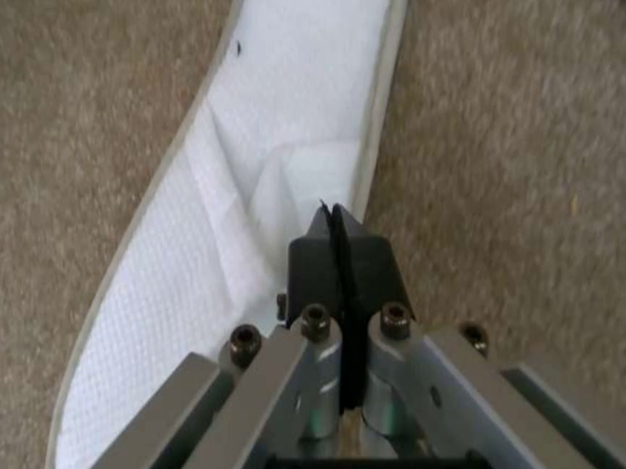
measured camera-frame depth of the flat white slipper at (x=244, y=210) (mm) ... 154
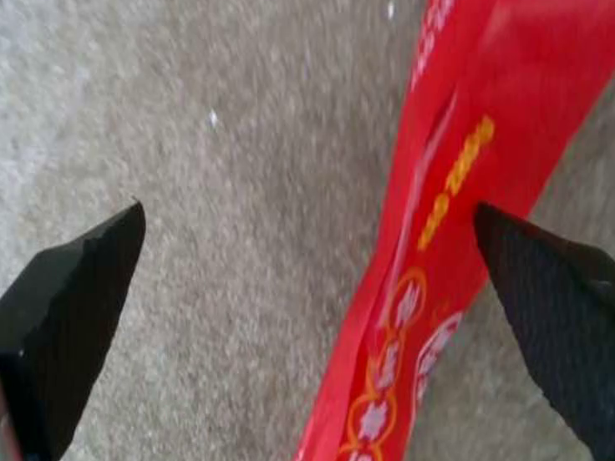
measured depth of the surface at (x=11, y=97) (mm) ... 215
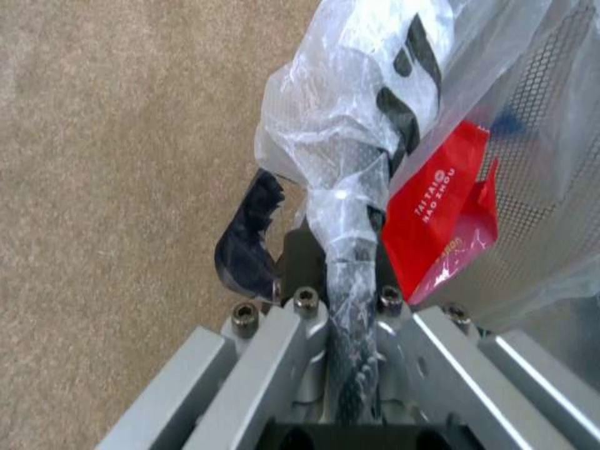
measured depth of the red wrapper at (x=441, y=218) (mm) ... 191
